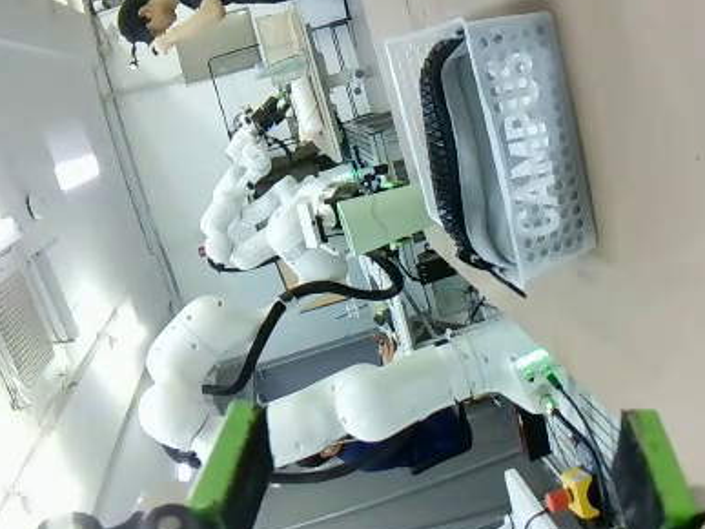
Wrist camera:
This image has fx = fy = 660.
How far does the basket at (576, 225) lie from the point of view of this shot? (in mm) about 496 mm
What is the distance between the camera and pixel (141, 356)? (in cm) about 439.8 cm
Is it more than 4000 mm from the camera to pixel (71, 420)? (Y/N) N
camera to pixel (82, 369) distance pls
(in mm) about 3403 mm
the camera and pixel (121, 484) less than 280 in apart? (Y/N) Y
